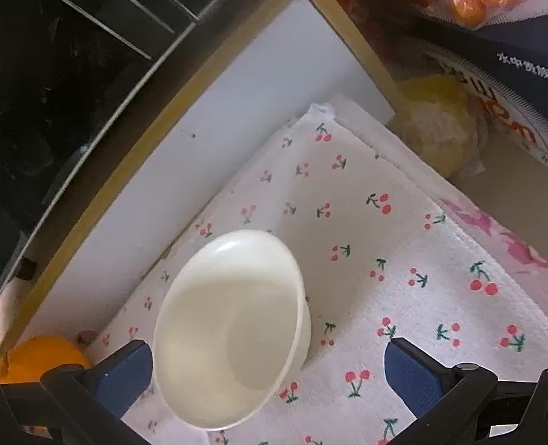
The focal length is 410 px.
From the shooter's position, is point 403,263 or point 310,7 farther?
point 310,7

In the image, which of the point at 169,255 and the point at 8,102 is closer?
the point at 8,102

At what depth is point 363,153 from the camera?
258 mm

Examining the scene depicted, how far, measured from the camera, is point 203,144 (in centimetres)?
33.6

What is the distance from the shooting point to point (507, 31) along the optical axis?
1.062ft

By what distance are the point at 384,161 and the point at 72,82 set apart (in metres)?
0.202

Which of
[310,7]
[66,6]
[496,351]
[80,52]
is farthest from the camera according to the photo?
[310,7]

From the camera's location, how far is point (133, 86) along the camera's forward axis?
244mm

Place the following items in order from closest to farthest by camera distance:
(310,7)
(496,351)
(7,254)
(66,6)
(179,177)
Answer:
(496,351) < (66,6) < (7,254) < (310,7) < (179,177)

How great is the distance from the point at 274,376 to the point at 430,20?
1.366 ft

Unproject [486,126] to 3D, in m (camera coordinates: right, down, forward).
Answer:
(0.296, -0.137, 0.512)

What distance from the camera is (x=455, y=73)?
1.587 ft

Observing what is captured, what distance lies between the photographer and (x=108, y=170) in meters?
0.326

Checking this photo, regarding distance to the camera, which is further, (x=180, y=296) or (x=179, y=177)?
(x=179, y=177)

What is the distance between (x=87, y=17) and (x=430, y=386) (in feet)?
0.826

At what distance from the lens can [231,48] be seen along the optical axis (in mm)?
300

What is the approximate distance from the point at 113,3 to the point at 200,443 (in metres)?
0.281

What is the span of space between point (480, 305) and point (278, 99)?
23.6cm

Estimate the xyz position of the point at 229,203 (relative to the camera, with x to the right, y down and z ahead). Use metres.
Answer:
(-0.036, -0.015, 0.333)

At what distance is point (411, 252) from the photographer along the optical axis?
8.21 inches

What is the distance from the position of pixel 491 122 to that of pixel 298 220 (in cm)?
40.7

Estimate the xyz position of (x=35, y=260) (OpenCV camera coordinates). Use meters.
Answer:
(-0.238, 0.035, 0.363)

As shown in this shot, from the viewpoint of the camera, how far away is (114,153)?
0.328 m
